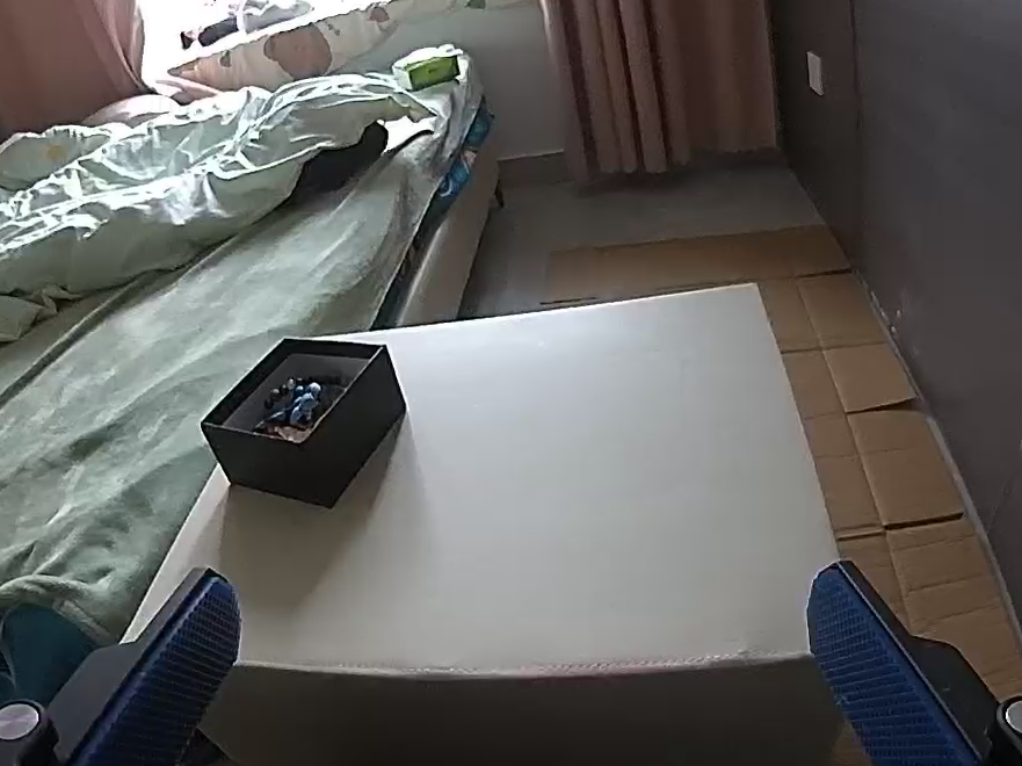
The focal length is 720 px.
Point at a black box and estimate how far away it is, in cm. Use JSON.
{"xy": [316, 468], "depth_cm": 46.0}
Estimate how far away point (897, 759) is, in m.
0.076
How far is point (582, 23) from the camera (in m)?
1.699
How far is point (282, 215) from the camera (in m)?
1.022
